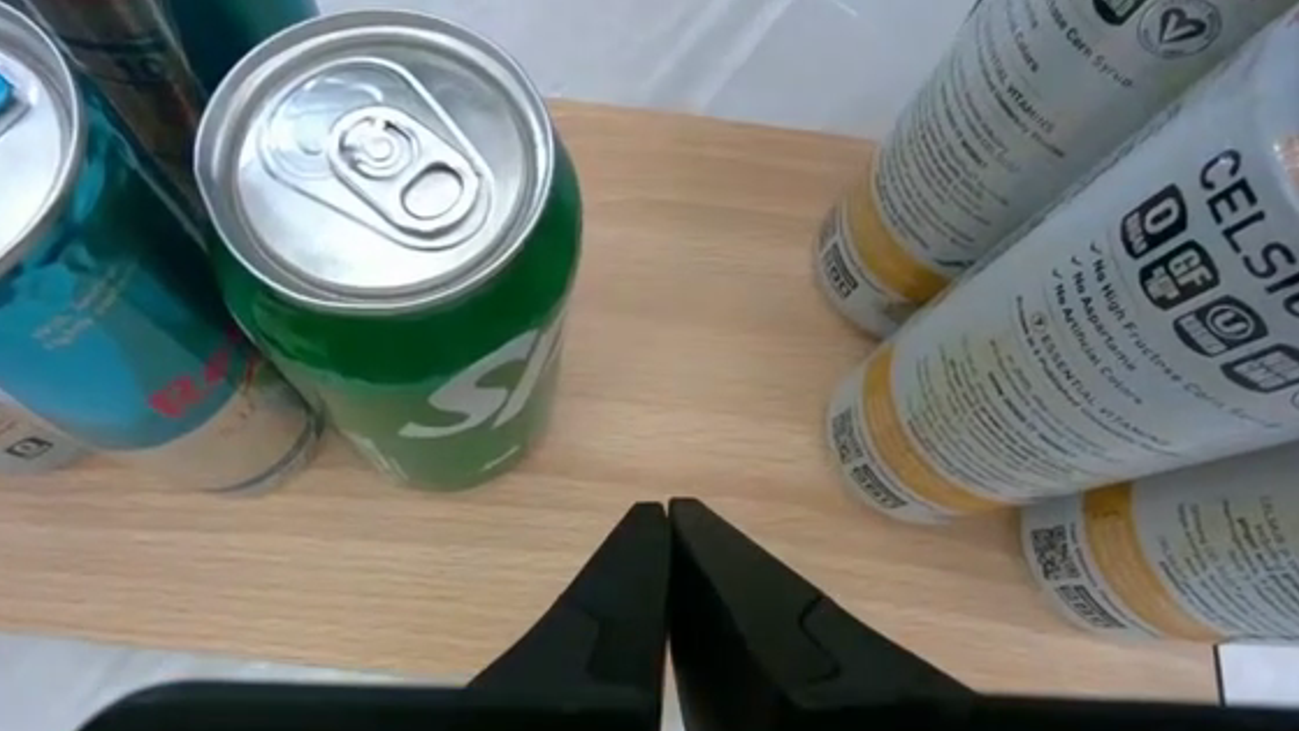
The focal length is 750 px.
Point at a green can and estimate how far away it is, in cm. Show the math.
Position in the image: (402, 240)
Endpoints: (223, 288), (579, 212)
Apparent size = sqrt((579 - 223)**2 + (288 - 212)**2) = 364 px
Real size ~ 5.9 cm
Depth = focal length * real size / apparent size = 750 * 5.9 / 364 = 12.2 cm
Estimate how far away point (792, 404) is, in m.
0.238
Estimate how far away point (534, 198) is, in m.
0.116
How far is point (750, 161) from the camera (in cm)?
26.2
